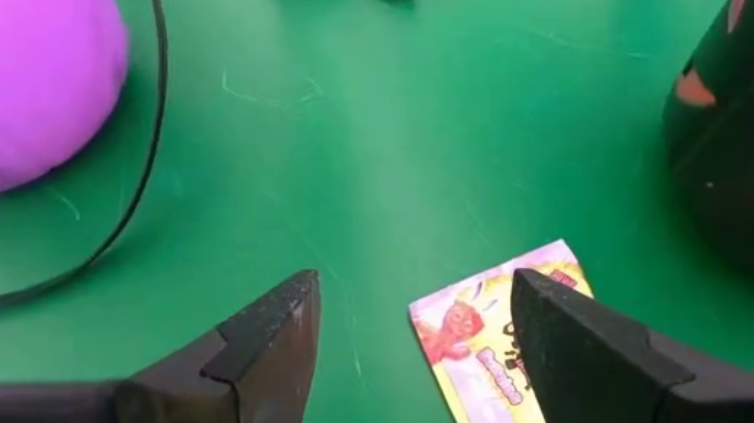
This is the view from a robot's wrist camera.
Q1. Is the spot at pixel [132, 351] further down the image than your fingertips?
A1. Yes.

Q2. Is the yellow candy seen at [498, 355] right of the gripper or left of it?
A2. Compared with the jaws, the yellow candy seen at [498, 355] is off to the right.

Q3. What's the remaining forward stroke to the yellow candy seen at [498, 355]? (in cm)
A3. The fingertips would draw level with the yellow candy seen at [498, 355] after a forward move of 6.9 centimetres.

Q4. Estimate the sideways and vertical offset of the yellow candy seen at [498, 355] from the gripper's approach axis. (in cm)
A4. Aligning the claw with the yellow candy seen at [498, 355] in the end effector's frame takes 4.3 centimetres to the right and 7.0 centimetres down.

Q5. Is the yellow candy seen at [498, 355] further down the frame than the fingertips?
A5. Yes.

